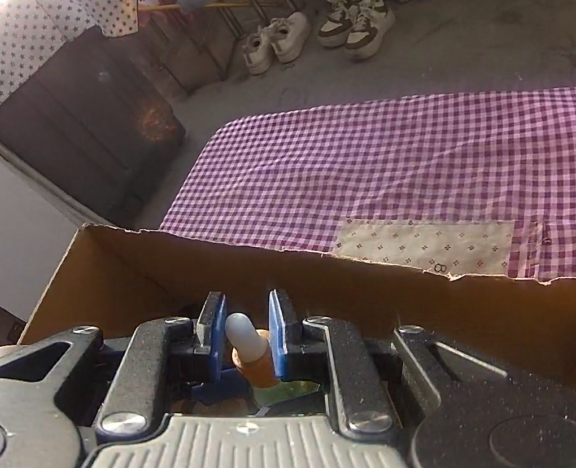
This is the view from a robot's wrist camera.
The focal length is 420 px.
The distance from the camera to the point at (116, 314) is 0.284 m.
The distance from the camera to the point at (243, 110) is 1.307 m.
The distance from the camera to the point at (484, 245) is 0.243 m.
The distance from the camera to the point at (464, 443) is 0.055 m.
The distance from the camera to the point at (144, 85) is 1.165 m.
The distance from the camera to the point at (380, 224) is 0.292 m.
